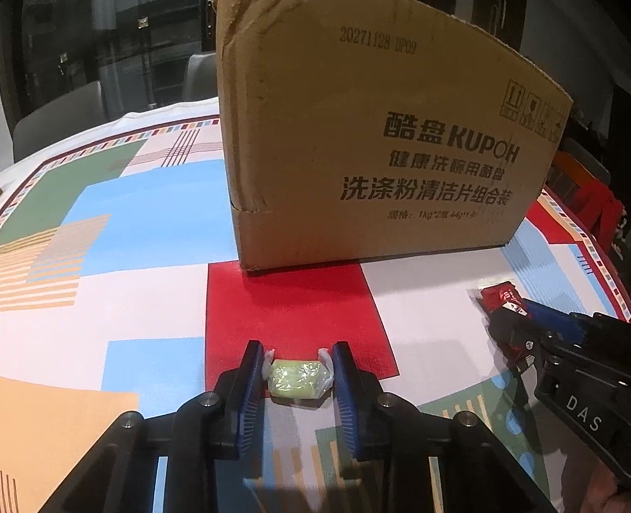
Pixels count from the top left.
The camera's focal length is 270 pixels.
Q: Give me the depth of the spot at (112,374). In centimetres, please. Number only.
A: 10.2
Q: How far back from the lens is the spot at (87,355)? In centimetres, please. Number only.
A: 10.5
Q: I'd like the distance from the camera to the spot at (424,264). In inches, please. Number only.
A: 7.1
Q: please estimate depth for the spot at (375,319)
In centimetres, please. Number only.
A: 14.6
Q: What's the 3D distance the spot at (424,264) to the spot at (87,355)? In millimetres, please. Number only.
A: 223
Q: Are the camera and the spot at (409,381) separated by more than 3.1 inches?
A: yes
